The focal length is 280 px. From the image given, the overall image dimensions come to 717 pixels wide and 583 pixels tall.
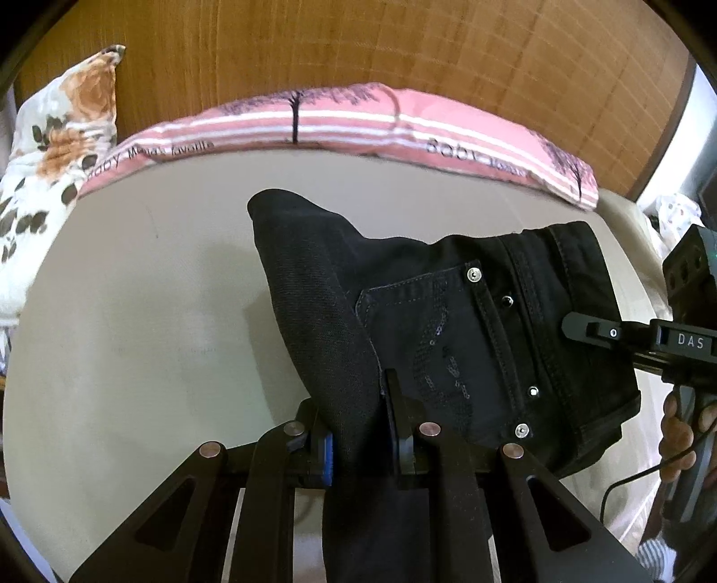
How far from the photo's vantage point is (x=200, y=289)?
22.0cm

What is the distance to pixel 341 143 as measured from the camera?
0.342m

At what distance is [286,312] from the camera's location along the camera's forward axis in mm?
110

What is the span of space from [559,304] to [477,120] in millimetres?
361

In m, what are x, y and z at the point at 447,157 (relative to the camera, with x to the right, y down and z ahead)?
(0.133, -0.223, 0.362)

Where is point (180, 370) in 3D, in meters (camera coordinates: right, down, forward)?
(-0.143, 0.053, 0.181)

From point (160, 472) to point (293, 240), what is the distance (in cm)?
19.6

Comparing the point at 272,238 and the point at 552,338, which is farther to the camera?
the point at 552,338

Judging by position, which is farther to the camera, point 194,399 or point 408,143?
point 408,143

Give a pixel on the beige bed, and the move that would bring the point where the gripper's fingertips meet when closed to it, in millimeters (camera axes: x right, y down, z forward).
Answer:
(135, 337), offset (-201, -6, 53)

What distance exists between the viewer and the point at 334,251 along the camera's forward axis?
0.435 ft

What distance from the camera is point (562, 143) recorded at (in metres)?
0.472

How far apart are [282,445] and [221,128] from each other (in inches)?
15.68

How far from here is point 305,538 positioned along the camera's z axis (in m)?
0.137

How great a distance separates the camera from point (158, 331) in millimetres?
192

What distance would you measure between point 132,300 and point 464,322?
11.32 inches

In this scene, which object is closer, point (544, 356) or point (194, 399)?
point (544, 356)

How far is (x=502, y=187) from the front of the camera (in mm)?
407
